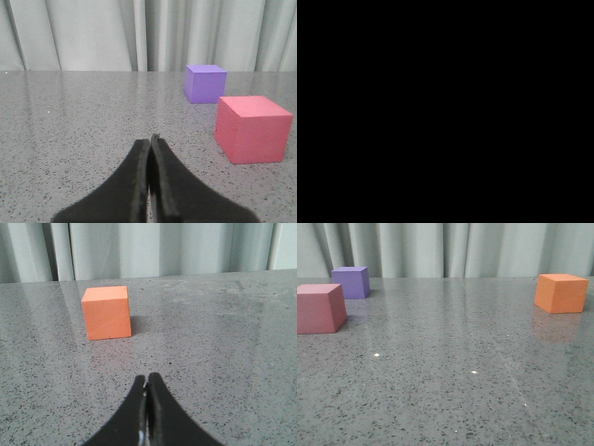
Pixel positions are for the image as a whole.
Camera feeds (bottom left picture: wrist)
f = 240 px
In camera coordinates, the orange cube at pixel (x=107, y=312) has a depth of 32.1 cm.
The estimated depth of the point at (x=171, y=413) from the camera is 8.0 cm.
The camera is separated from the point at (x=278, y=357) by 28.4 cm.
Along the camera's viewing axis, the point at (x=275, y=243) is 61.8 cm out.
